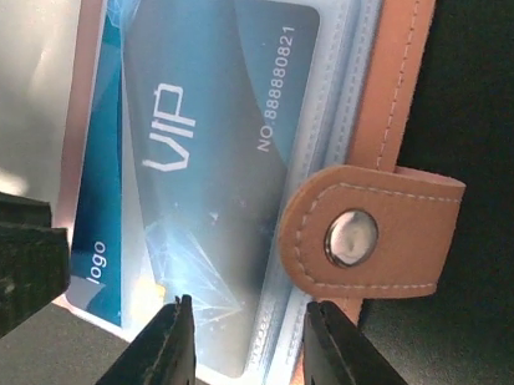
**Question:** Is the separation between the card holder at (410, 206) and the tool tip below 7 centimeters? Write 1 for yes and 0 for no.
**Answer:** 1

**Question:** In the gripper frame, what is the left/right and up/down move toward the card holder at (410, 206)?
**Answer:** right by 0.028 meters, then up by 0.025 meters

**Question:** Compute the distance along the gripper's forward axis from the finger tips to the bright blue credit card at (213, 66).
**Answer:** 0.043 meters

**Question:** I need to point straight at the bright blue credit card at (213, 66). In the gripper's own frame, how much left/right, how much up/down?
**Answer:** left by 0.009 meters, then up by 0.041 meters

